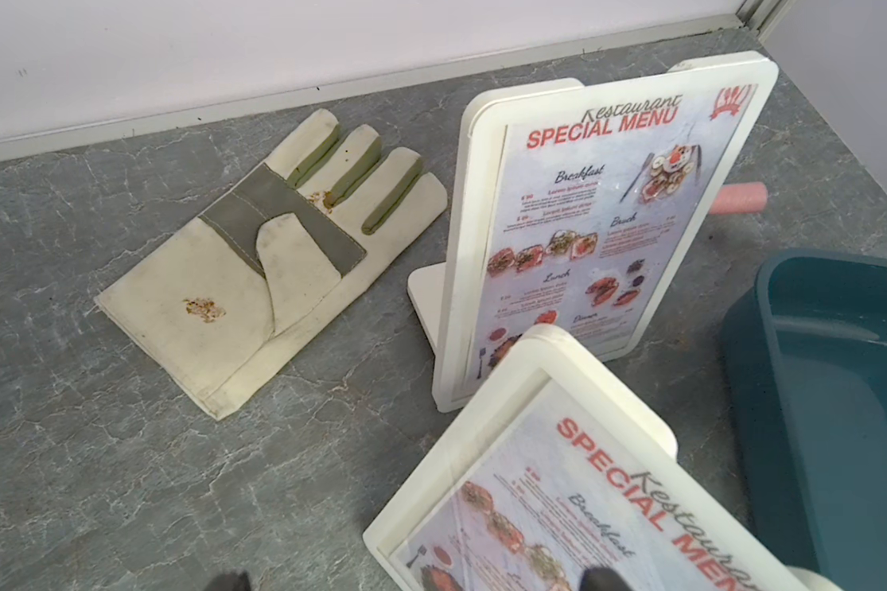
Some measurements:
1. Estimate the physical length of the glove from the picture.
My estimate is 24.3 centimeters.
2. How wide is the glove, so I know how far to open the claw?
Something like 13.3 centimeters.
3. Nearer to camera: the glove, or the red SPECIAL MENU sheet near [558, 507]?
The red SPECIAL MENU sheet is closest.
4. What's the straight distance from the red SPECIAL MENU sheet near [558, 507] over to the large SPECIAL MENU sheet near [606, 175]?
They're about 16.1 centimeters apart.
